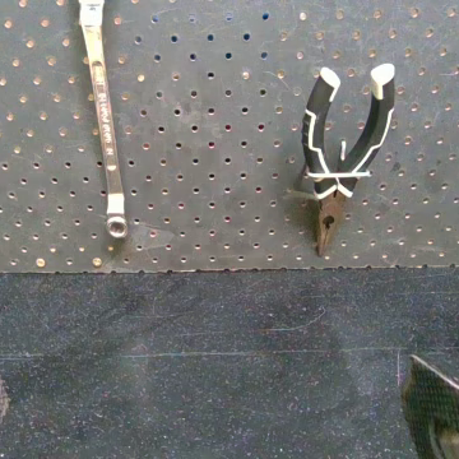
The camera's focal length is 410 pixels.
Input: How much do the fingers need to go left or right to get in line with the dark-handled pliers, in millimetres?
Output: 91 to the right
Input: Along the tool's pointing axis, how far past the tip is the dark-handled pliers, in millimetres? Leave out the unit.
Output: 225
